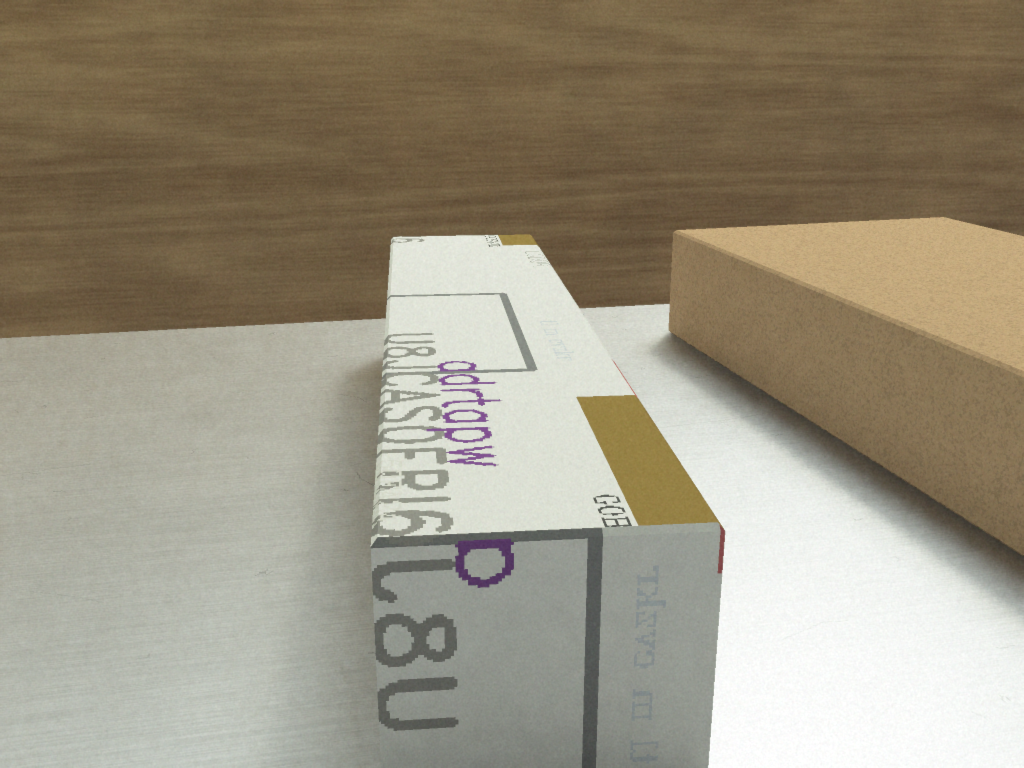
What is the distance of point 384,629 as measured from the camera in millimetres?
124

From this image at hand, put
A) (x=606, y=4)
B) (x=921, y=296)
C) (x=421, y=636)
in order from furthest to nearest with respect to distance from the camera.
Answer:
1. (x=606, y=4)
2. (x=921, y=296)
3. (x=421, y=636)

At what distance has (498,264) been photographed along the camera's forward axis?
10.61 inches

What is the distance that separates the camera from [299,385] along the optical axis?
0.947 feet

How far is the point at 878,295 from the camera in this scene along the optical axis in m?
0.245

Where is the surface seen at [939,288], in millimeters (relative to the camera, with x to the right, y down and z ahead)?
(104, -23, 252)

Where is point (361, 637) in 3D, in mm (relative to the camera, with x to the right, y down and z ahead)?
(-24, 41, 167)

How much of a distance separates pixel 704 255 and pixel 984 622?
0.161 meters

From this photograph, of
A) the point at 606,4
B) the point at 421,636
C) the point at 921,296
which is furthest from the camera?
the point at 606,4

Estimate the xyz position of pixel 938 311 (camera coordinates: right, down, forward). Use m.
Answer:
(0.095, -0.016, 0.231)

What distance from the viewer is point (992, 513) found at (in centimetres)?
19.9

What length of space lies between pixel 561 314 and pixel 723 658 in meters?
0.085

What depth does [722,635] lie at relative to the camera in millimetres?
167

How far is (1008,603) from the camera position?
0.580 ft

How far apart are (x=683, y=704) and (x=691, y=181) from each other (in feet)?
1.739

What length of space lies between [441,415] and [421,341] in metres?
0.042

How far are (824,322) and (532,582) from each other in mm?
151

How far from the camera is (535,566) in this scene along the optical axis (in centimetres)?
12.3

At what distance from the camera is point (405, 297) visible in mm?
235

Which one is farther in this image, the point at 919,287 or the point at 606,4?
the point at 606,4

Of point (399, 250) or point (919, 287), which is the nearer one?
point (919, 287)

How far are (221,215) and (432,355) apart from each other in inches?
16.68

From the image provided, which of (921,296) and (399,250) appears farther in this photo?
(399,250)
